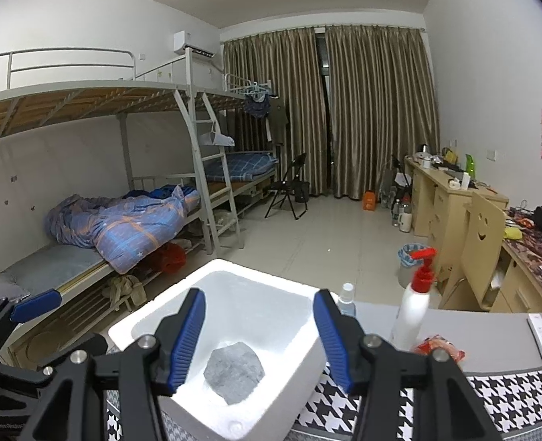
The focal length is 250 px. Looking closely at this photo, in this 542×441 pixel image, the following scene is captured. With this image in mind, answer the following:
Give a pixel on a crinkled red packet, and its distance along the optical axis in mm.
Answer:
(444, 343), 290 mm

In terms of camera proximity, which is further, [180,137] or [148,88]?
[180,137]

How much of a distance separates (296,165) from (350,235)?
994 millimetres

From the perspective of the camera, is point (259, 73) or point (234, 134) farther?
point (234, 134)

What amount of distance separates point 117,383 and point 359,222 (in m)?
2.94

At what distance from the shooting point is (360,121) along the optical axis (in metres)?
3.19

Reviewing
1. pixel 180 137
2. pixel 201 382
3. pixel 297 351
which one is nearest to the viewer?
pixel 297 351

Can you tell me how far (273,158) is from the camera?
3.60 meters

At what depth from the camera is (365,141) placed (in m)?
3.27

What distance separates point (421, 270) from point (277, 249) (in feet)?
6.63

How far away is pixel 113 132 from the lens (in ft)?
6.61

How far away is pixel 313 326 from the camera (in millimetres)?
203

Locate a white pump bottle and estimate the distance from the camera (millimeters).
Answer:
[415,310], 243 millimeters

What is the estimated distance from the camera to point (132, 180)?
2.30 metres

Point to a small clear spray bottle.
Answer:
(346,299)

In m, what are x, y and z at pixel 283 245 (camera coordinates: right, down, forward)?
(0.120, 0.235, 2.329)

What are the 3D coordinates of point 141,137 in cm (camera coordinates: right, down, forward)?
(-143.8, -94.6, 238.2)

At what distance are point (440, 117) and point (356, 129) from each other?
1.31 meters

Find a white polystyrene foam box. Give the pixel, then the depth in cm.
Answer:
[290, 362], 16.8 cm

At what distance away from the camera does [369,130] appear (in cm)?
321.4

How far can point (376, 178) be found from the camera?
3413mm
